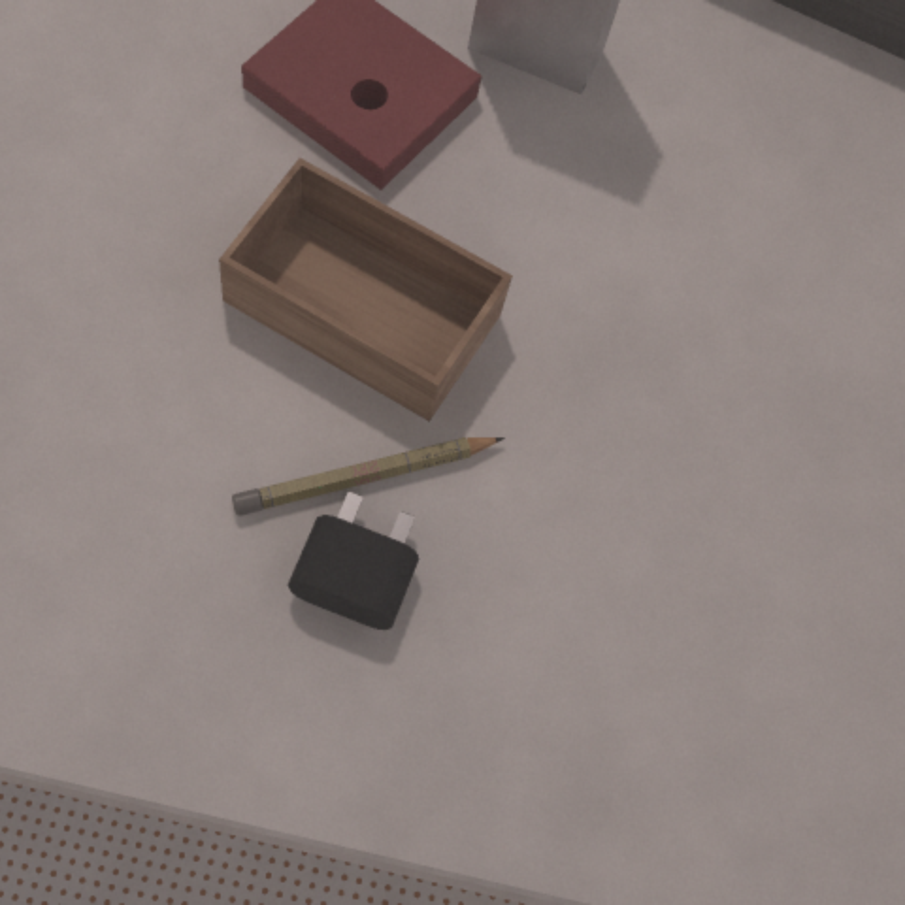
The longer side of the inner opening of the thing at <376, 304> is 99 millimeters.
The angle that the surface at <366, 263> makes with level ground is 0°.
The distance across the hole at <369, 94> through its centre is 17 millimeters.
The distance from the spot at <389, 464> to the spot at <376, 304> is 78 millimeters.
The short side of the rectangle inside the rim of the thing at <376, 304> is 55 millimeters.
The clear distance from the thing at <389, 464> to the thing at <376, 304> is 12 millimeters.
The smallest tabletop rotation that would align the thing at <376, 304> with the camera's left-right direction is 30°.
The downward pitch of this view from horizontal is 66°.
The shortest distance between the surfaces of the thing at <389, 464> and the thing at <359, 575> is 6 millimeters.
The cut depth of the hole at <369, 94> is 14 millimeters.
